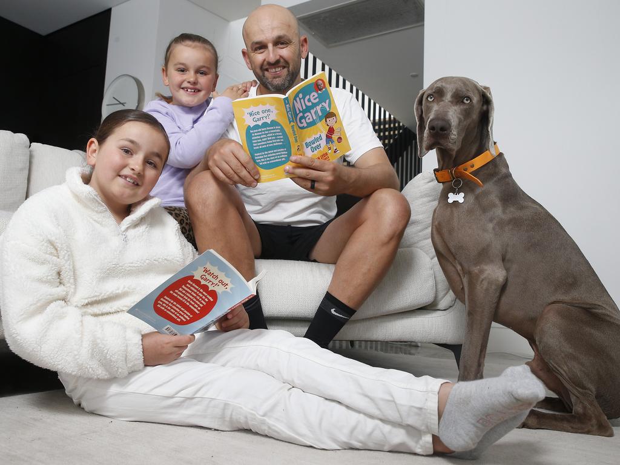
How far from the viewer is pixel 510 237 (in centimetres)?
140

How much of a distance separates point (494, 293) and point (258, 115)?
797mm

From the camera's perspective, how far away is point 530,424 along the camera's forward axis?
4.00ft

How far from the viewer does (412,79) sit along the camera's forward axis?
5.77 meters

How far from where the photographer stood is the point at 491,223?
1400mm

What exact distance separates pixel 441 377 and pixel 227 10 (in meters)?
4.27

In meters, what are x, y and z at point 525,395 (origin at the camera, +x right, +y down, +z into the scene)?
(0.31, 0.24, 0.72)

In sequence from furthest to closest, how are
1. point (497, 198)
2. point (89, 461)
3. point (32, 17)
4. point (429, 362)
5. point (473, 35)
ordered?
point (32, 17) → point (473, 35) → point (429, 362) → point (497, 198) → point (89, 461)

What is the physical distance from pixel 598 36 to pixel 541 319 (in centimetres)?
215

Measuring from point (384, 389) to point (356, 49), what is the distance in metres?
4.53

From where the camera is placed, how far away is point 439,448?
883mm

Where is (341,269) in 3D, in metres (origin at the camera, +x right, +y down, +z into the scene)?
(0.09, 0.10, 1.40)

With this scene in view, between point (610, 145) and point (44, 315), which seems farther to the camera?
point (610, 145)

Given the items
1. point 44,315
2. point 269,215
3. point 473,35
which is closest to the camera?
point 44,315

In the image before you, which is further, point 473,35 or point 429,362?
point 473,35

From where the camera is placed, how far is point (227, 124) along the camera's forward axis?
5.46 ft

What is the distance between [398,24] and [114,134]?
3671 millimetres

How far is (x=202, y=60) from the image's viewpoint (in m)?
1.82

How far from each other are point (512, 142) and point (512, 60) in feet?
1.63

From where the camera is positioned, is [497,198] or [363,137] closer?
[497,198]

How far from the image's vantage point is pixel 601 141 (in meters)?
2.66

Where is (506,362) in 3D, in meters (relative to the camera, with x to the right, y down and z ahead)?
(0.96, 0.64, 2.44)

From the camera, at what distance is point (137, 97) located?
4.22m
